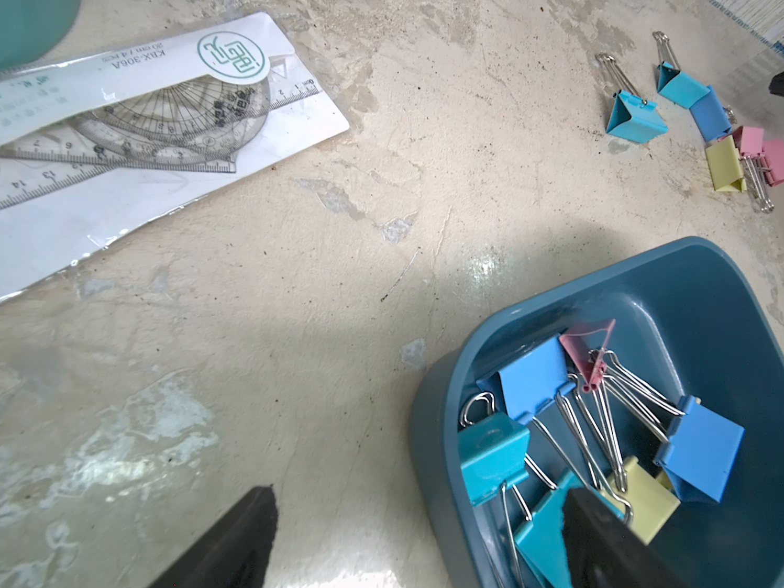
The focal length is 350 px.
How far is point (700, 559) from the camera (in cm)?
18.9
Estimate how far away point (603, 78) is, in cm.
32.4
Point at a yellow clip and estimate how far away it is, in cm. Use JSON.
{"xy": [654, 502], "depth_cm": 20.5}
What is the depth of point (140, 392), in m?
0.136
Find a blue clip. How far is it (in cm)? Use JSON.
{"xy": [710, 116], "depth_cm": 37.5}
